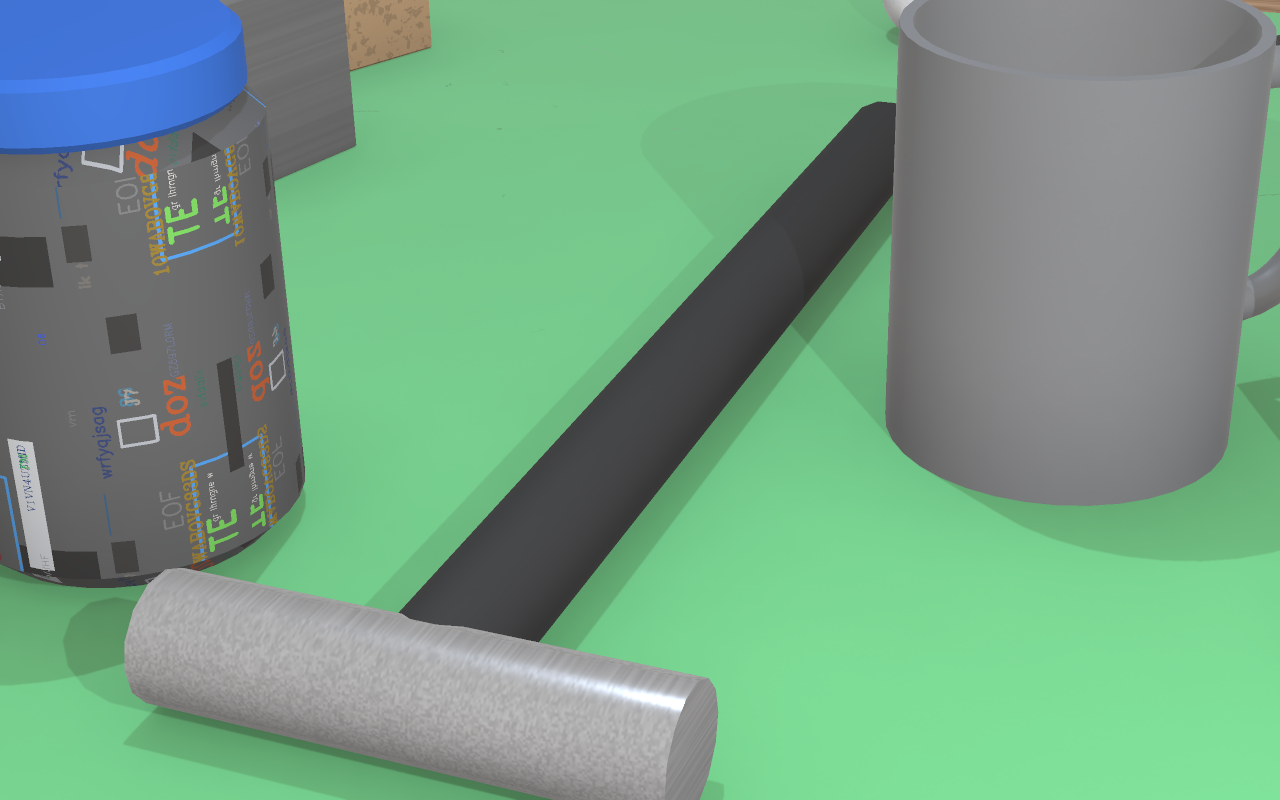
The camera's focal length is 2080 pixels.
Q: Would you say point (x=885, y=486) or point (x=142, y=199) is farther from the camera?
A. point (x=885, y=486)
B. point (x=142, y=199)
A: A.
Q: Would you say point (x=163, y=6) or point (x=612, y=690) is farther from the camera?
A. point (x=612, y=690)
B. point (x=163, y=6)
A: B.
Q: Would you say point (x=755, y=454) or point (x=1076, y=733) is farther from the camera?
A. point (x=1076, y=733)
B. point (x=755, y=454)
A: B.
Q: What's the depth to the hammer near (x=527, y=562)?
A. 409 mm
B. 582 mm
C. 287 mm
A: A.
